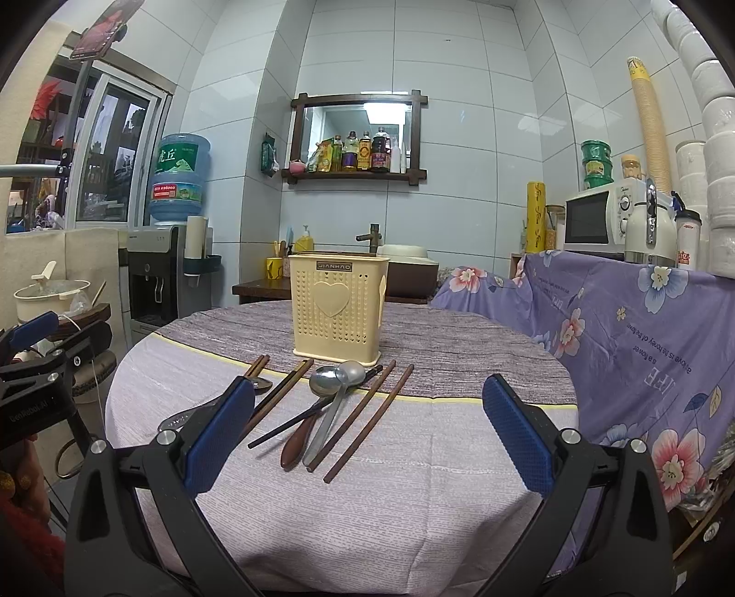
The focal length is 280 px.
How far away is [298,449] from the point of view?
8.09 inches

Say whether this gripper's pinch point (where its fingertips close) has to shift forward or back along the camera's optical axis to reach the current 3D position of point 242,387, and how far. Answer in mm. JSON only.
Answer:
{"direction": "back", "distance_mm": 34}

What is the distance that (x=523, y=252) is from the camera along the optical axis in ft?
4.137

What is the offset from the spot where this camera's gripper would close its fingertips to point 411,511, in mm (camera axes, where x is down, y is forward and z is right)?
(109, 20, 28)

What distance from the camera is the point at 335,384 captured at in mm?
312

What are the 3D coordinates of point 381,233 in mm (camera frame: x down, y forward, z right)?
(-327, 1456, 65)

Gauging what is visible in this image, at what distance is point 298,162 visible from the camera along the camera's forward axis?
134.4cm

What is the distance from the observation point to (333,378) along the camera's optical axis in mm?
319

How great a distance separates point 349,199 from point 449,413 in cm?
134.6

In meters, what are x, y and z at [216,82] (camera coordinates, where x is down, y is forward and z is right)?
(-1.138, 1.015, -0.813)

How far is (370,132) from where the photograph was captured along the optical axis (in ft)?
4.521

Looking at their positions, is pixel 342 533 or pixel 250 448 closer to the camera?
pixel 342 533

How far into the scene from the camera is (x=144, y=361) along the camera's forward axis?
324 millimetres

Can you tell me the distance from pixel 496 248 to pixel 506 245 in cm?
6.3

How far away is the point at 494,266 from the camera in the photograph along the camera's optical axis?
4.630 ft

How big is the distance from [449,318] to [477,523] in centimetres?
58.4

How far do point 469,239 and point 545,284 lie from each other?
0.532m

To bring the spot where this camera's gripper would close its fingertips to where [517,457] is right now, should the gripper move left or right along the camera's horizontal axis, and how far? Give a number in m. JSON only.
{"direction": "right", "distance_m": 0.048}

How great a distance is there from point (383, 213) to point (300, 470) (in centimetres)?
138.0

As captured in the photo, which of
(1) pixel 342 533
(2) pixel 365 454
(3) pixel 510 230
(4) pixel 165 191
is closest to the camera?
(1) pixel 342 533

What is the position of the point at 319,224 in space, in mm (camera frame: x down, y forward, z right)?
(-391, 1484, -269)

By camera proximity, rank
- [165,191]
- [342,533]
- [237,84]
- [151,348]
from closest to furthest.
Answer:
[342,533] < [151,348] < [165,191] < [237,84]

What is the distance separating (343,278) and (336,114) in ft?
4.701

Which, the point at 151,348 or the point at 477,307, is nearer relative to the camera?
the point at 151,348

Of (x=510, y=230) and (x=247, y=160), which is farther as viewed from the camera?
(x=510, y=230)

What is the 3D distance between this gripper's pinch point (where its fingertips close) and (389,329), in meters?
0.471

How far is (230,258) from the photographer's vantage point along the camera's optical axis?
1146mm
